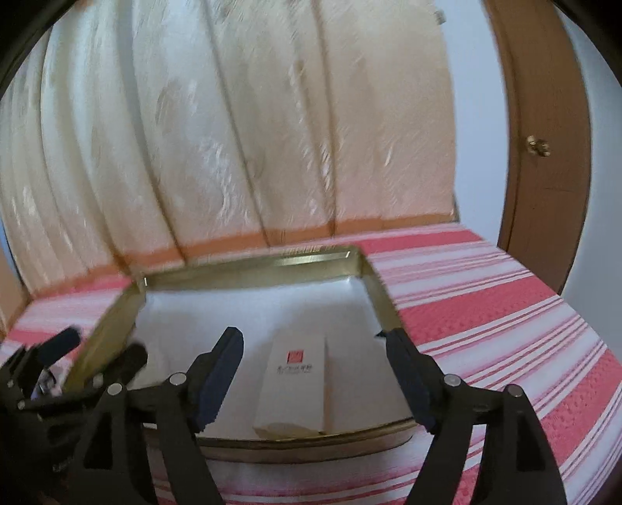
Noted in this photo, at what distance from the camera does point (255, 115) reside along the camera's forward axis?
0.293 meters

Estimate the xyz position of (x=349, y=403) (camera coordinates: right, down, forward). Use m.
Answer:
(0.025, 0.095, 0.146)

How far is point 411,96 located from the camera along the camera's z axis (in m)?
0.277

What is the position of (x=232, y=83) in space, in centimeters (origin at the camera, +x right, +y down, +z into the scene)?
(-12.3, -27.8, 26.6)

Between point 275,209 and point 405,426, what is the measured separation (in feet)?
1.142

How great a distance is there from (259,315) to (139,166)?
30.9cm

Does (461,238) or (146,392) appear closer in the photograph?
(146,392)

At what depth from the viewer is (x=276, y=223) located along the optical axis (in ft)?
1.270

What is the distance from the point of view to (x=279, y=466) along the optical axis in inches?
4.53

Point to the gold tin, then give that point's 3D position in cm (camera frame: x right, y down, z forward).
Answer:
[249,268], at (-7.5, 0.2, 27.2)

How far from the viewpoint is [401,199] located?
15.29 inches

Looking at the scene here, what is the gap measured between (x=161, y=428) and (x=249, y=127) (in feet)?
1.203

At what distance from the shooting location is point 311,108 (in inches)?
11.18

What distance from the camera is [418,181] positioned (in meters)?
0.369

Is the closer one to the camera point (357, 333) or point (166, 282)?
point (357, 333)

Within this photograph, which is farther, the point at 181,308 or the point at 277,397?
the point at 181,308

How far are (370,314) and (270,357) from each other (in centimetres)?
10.9

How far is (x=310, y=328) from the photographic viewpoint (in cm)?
22.1
